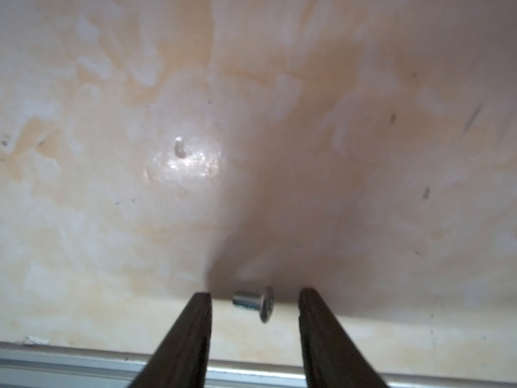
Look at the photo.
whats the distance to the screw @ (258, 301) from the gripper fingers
0.4 cm

